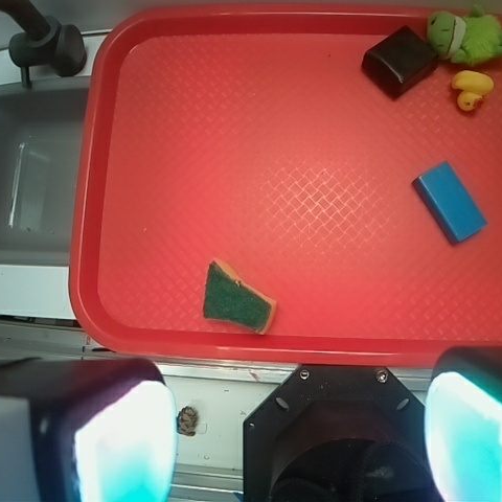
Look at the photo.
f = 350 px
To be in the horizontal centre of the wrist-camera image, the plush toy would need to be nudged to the left.
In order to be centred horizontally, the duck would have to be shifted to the left.
